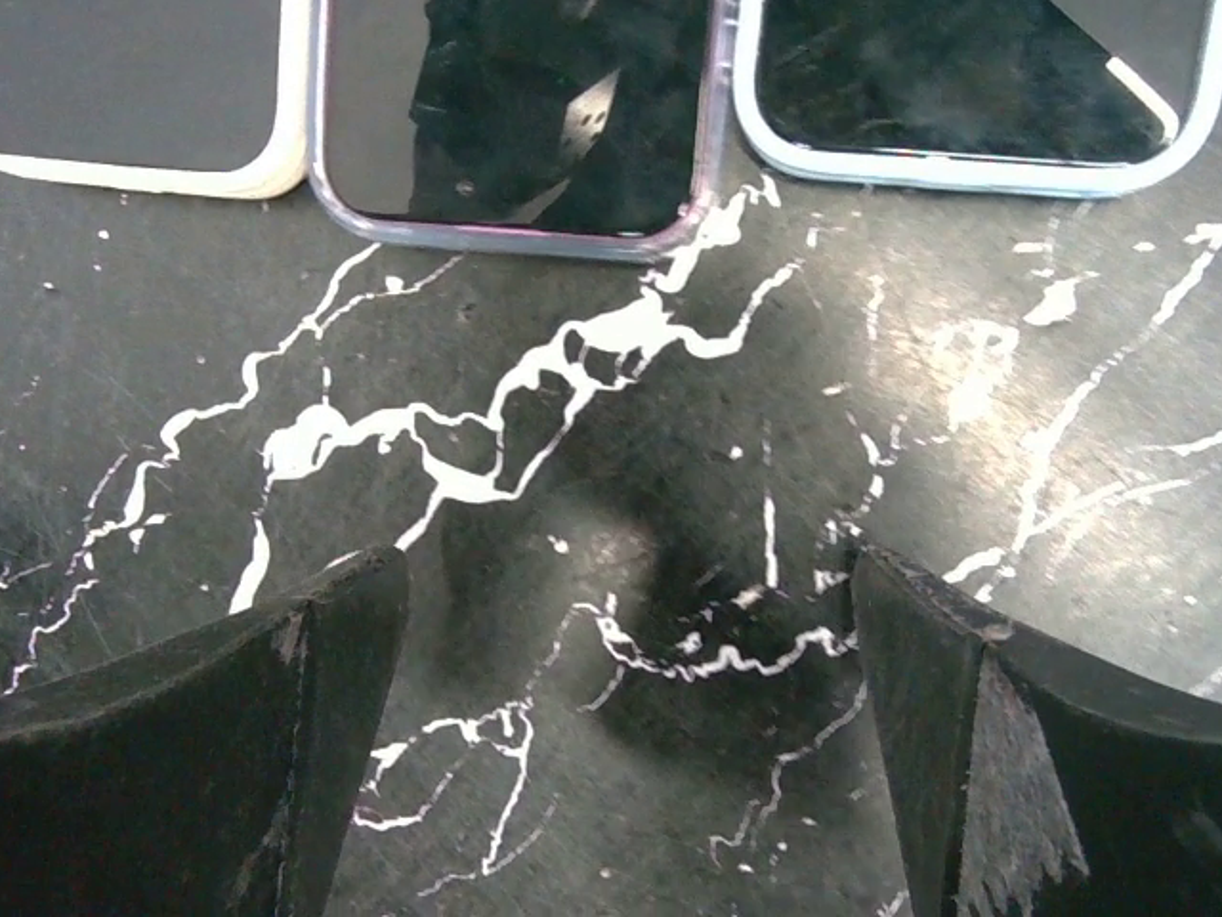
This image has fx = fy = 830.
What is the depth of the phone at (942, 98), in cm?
12.8
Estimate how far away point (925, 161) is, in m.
0.14
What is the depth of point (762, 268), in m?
0.15
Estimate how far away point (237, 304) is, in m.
0.17
